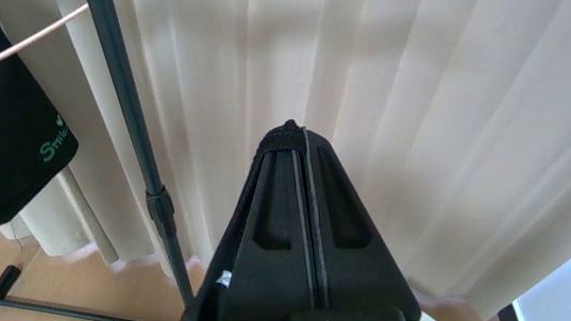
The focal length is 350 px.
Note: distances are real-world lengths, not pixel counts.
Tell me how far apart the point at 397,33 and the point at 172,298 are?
1.07m

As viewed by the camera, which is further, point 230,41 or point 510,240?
point 510,240

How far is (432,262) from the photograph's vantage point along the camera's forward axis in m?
1.01

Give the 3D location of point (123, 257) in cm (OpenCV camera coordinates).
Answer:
(-57.2, 34.6, 120.0)

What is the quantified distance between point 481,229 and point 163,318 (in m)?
0.98

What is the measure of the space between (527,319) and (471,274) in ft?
0.61

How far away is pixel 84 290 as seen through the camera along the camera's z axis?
1.15 metres

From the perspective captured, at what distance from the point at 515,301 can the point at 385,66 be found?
966 mm

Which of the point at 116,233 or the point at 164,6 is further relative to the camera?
the point at 116,233

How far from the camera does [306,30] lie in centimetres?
51.5

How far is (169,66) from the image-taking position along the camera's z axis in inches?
23.04

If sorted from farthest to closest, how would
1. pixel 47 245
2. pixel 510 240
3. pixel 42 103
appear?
pixel 47 245 > pixel 510 240 > pixel 42 103

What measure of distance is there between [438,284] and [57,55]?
118.0cm

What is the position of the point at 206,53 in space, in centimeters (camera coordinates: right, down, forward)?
(-12.9, -17.6, 56.2)

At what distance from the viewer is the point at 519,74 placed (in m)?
0.53

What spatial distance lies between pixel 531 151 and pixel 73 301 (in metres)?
1.35

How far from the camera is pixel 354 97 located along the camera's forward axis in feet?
1.96

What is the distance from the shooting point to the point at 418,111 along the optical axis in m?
0.60

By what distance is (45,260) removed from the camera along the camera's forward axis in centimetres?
120.7

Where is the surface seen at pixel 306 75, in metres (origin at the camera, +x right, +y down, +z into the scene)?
(0.037, -0.141, 0.577)

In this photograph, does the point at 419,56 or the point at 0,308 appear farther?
the point at 0,308

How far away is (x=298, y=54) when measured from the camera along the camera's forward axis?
0.55 metres

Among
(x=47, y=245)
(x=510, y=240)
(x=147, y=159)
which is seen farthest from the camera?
(x=47, y=245)
